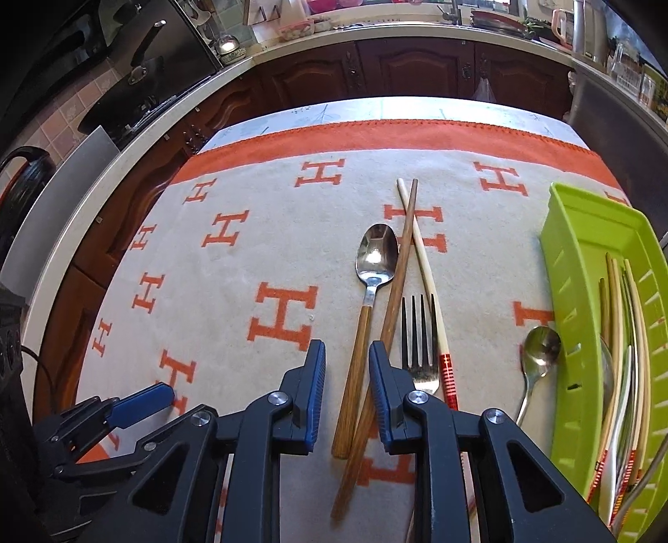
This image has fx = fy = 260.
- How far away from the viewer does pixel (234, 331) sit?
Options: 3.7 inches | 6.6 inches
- 6.6 inches
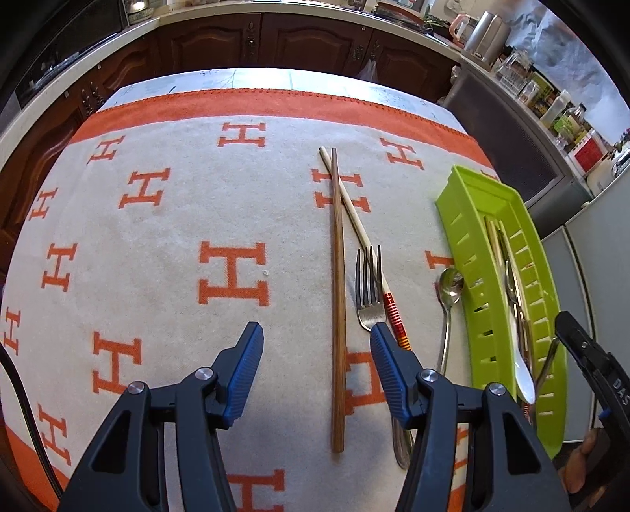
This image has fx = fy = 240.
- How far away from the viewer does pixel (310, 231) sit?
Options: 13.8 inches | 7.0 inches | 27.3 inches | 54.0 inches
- 7.0 inches
